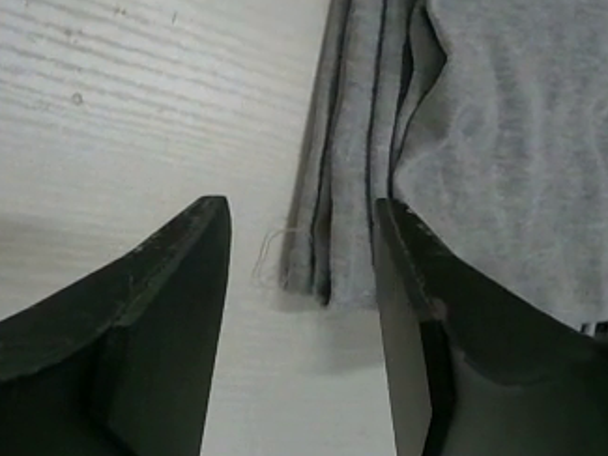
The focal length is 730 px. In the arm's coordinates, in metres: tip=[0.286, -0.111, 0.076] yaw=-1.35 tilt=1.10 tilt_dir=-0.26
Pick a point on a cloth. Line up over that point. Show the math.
Cloth: at (504, 86)
Where the gripper would land: (140, 201)
Error right in the picture ≈ 0.140 m
Error up in the picture ≈ 0.038 m
Picture right, in the arm's axes = (cos(yaw), sin(yaw)) = (cos(-1.35), sin(-1.35)) = (0.219, -0.976)
Picture up, in the arm's axes = (-sin(yaw), cos(yaw)) = (0.976, 0.219)
Move = error right · picture right + error up · picture up = 0.140 · (0.219, -0.976) + 0.038 · (0.976, 0.219) = (0.068, -0.128) m
Target = tip + move = (0.286, -0.111) + (0.068, -0.128) = (0.354, -0.239) m
Distance to move = √(0.068² + (-0.128)²) = 0.145 m
Lined up to begin with (within 0.02 m)? 0.145 ≥ 0.02, so no
